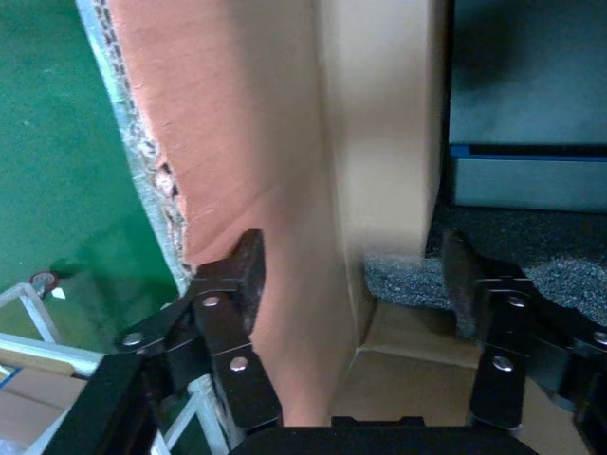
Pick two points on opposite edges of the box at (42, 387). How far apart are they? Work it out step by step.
Real size ≈ 7.8 cm
Edge pixels: (40, 401), (46, 372)
Size in pixels = sqrt((46 - 40)^2 + (401 - 372)^2) = 30 px
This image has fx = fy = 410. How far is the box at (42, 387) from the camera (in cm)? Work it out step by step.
Depth = focal length * real size / size in pixels = 410 * 7.8 / 30 = 106.6 cm
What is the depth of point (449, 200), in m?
0.31
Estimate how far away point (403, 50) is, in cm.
21.5
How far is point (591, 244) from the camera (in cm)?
25.9
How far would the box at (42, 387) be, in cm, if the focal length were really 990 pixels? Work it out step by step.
Depth = focal length * real size / size in pixels = 990 * 7.8 / 30 = 257.4 cm
